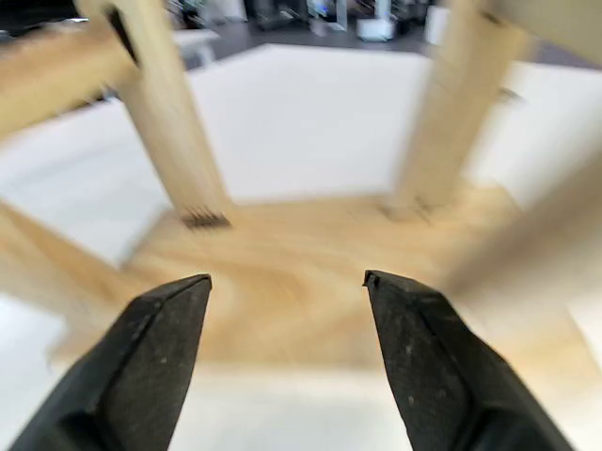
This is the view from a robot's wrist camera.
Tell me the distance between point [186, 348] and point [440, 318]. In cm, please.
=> About 7.0 cm.
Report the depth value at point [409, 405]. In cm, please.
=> Approximately 7.1 cm.
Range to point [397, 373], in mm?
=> Roughly 79 mm from the viewpoint.
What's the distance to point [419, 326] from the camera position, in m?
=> 0.066 m from the camera.
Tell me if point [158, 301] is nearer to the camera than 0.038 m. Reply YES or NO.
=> NO
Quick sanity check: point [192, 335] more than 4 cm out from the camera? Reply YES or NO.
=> YES
